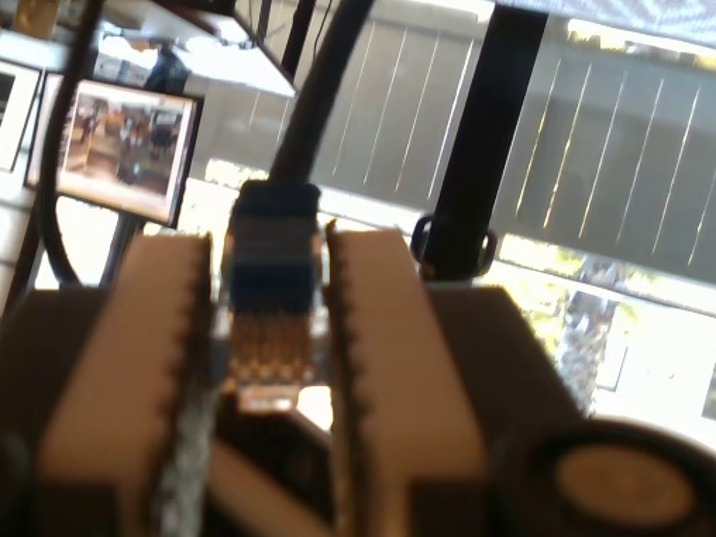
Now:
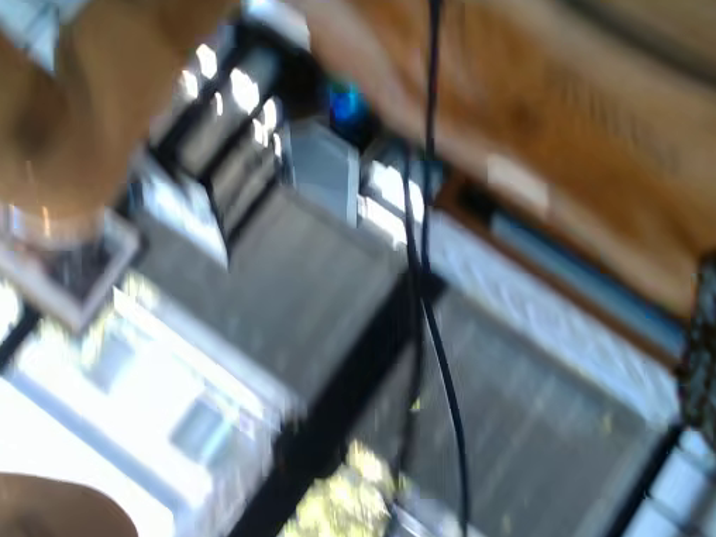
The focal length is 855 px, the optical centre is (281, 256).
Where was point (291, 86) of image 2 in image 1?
out of view
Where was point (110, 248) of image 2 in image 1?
[168, 118]
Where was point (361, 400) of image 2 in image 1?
[491, 182]
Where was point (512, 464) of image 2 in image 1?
[683, 193]
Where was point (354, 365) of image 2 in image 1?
[470, 148]
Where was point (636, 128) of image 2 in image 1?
out of view
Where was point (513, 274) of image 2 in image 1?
out of view
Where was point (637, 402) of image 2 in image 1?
out of view
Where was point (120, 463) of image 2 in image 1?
hidden
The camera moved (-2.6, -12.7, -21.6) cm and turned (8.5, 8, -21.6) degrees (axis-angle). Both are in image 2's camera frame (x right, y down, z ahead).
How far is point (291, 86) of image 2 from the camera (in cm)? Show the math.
Match in image 1: out of view, so can't triangulate
Estimated depth ≈ 193.0 cm
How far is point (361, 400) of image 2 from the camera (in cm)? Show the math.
Match in image 1: (491, 182)
Lens distortion: small
Without the rotation = (491, 182) rotated by (-8.5, -8, 21.6) degrees = (360, 365)
Disparity in y = 365 - 400 = -35 px
Pixels from centre = 365 - 256 = 109 px
Depth = (focal length * move down - pixels from centre * move ahead) / disparity = (855 * (-12.7) - 109 * (-21.6)) / (-35) = (-10858.5 - (-2354.4)) / (-35) = -8504.1 / (-35) = 243.0 cm
